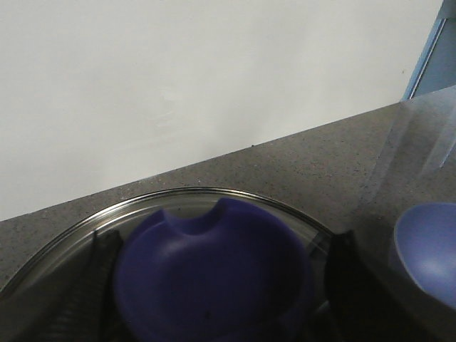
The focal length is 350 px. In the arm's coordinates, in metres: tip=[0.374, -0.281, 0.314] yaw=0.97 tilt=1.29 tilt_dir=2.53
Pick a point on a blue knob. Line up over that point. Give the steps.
Blue knob: pixel (214, 278)
Spot straight below the gripper: (227, 256)
Offset right in the picture ~ -0.004 m
Offset up in the picture ~ -0.011 m
Picture right, in the arm's axes = (cos(yaw), sin(yaw)) = (cos(0.97), sin(0.97)) = (0.565, 0.825)
Picture up, in the arm's axes = (-sin(yaw), cos(yaw)) = (-0.825, 0.565)
Move = offset right * picture right + offset up * picture up = -0.004 * (0.565, 0.825) + (-0.011) * (-0.825, 0.565) = (0.007, -0.010) m
Target = tip + move = (0.374, -0.281) + (0.007, -0.010) = (0.381, -0.291) m
Length of the move = sqrt(0.007**2 + (-0.010)**2) = 0.012 m
Lined up before moving (within 0.02 m)? 0.012 < 0.02, so yes
